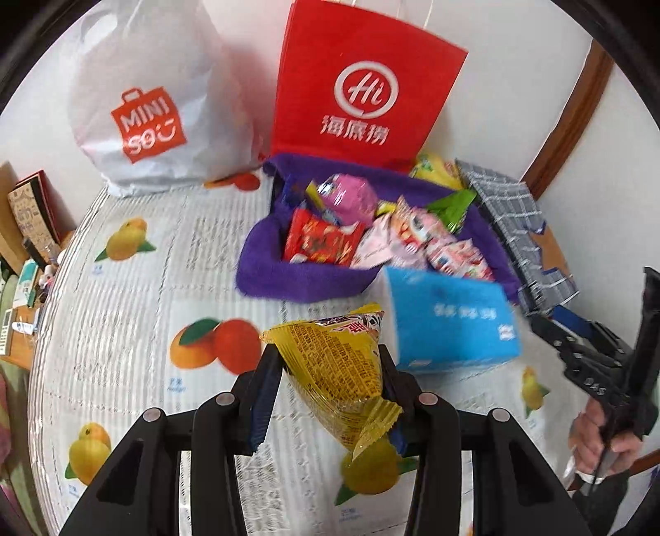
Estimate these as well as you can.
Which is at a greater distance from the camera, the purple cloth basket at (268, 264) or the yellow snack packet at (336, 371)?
purple cloth basket

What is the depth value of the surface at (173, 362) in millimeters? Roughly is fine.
179

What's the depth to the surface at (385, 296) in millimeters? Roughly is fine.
201

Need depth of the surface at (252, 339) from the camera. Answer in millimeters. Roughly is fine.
209

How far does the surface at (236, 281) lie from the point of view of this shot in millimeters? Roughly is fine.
228

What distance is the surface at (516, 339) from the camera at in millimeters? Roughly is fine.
200

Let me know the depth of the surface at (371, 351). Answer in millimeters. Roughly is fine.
98

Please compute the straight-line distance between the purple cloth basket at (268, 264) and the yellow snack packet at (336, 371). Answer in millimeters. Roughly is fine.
141

